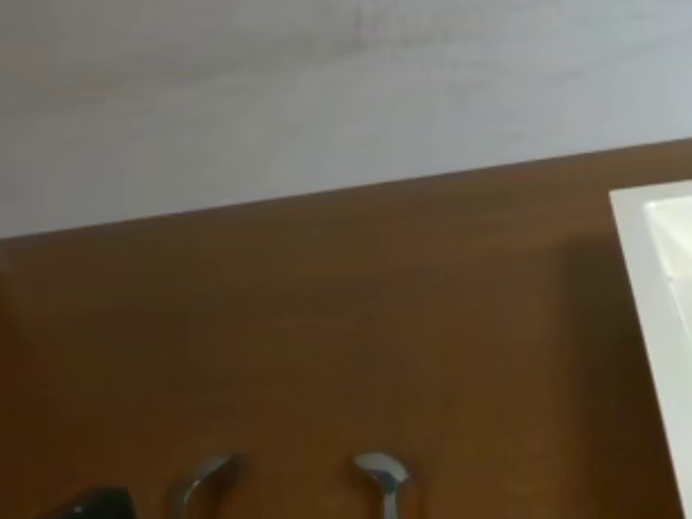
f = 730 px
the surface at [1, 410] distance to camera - 480 mm.
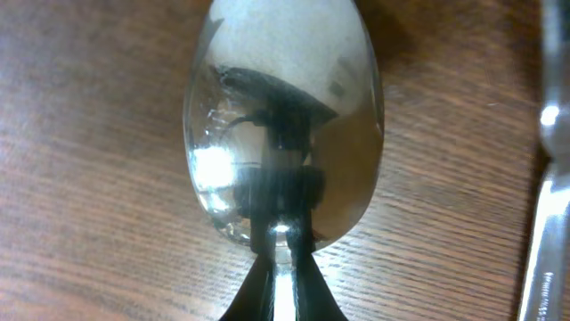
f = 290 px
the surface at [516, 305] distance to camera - 109 mm.
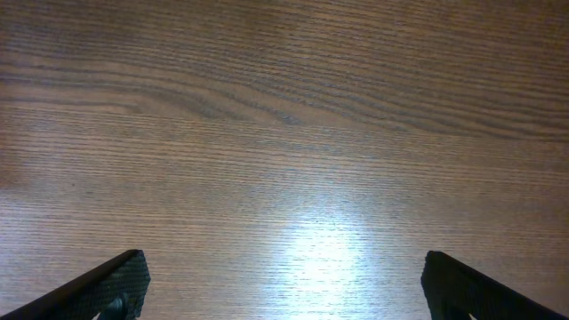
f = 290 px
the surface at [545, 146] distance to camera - 216 mm.
